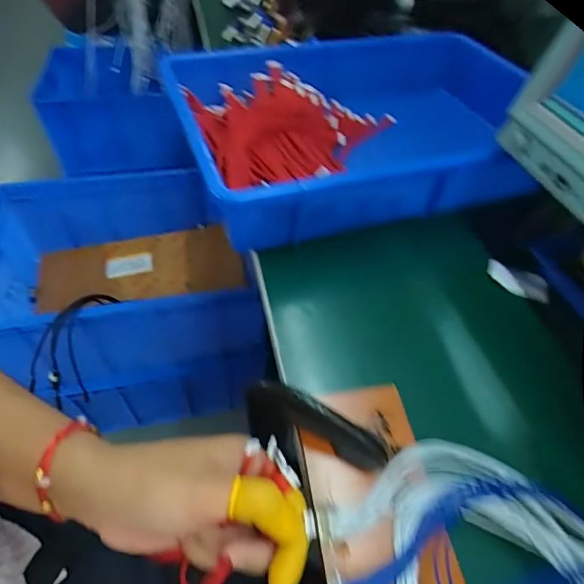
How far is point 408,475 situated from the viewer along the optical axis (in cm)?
25.6

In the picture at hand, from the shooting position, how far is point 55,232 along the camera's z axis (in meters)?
0.941

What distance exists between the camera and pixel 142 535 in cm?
24.0

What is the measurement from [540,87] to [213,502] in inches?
15.03

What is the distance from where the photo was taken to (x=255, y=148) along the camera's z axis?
413 mm

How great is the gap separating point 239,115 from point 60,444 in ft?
1.236

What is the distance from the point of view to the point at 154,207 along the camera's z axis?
0.955m

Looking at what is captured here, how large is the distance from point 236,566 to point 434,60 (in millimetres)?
628

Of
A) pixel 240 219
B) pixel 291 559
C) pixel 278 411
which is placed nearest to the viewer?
pixel 291 559

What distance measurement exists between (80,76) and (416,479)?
163.7cm

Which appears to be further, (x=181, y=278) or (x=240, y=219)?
(x=181, y=278)

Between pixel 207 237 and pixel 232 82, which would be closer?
pixel 232 82

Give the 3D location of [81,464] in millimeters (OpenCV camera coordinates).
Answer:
(-122, 99, 242)

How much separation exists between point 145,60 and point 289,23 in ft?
3.253

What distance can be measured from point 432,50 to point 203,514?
618 mm

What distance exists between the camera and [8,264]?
85.8 centimetres

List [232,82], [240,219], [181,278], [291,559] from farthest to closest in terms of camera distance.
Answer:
[181,278] > [232,82] > [240,219] > [291,559]

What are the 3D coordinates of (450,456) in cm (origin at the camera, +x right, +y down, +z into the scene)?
(10.2, 10.6, 27.0)

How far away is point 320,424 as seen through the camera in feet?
0.847

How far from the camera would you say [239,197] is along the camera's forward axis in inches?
12.94

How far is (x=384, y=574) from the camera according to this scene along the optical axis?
0.225m

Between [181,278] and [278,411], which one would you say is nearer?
[278,411]

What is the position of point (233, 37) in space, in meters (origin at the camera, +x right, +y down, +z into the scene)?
(-0.091, -0.397, 0.654)
